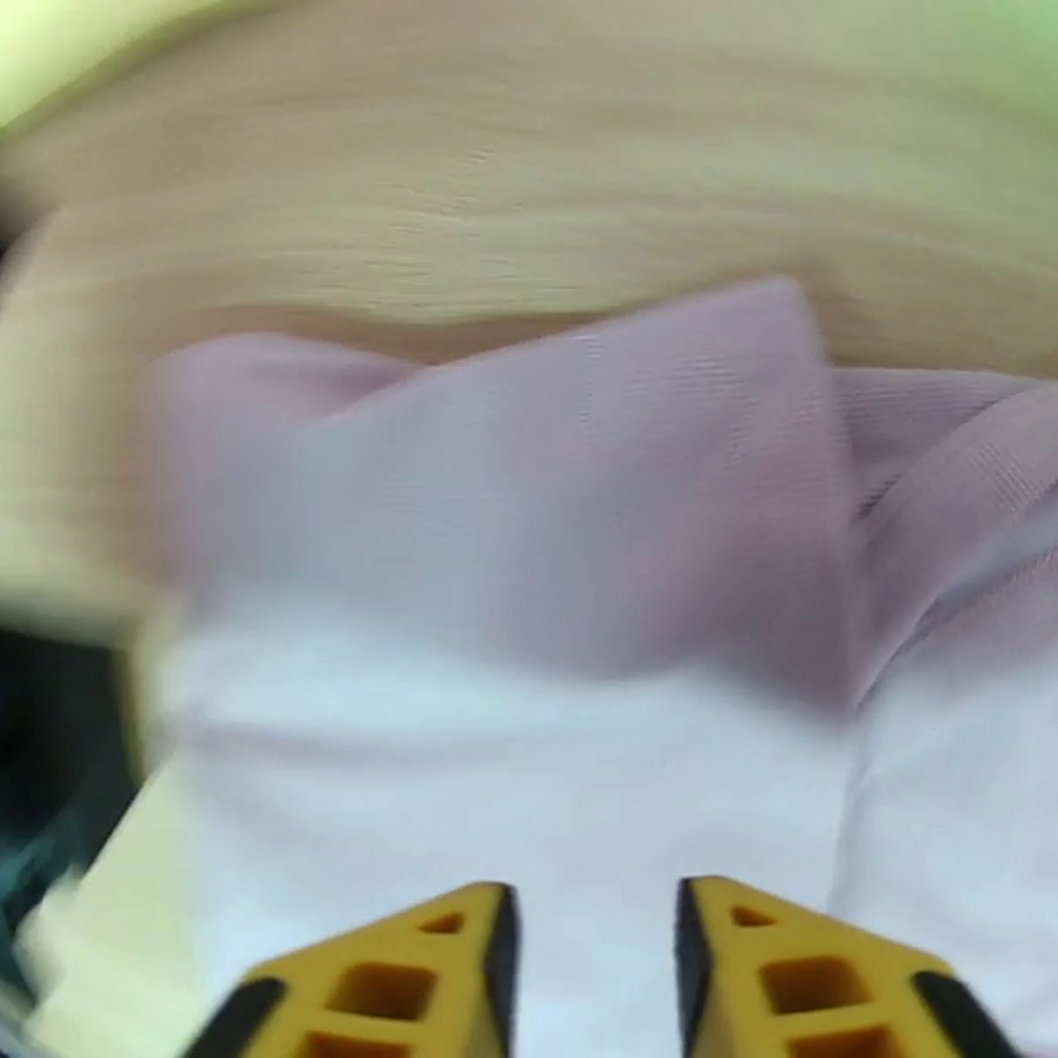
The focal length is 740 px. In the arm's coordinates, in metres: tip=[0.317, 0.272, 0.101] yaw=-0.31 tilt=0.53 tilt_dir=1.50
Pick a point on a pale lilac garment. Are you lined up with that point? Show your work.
Pale lilac garment: at (595, 615)
Going straight down, the gripper lands at: (648, 763)
Error right in the picture ≈ -0.012 m
Error up in the picture ≈ 0.036 m
Picture right, in the arm's axes = (cos(yaw), sin(yaw)) = (cos(-0.31), sin(-0.31)) = (0.952, -0.305)
Picture up, in the arm's axes = (-sin(yaw), cos(yaw)) = (0.305, 0.952)
Move = error right × picture right + error up × picture up = -0.012 × (0.952, -0.305) + 0.036 × (0.305, 0.952) = (0.000, 0.038) m
Target = tip + move = (0.317, 0.272) + (0.000, 0.038) = (0.317, 0.310) m
Length of the move = √(0.000² + 0.038²) = 0.038 m
Lined up (within 0.02 m)? 0.038 ≥ 0.02, so no
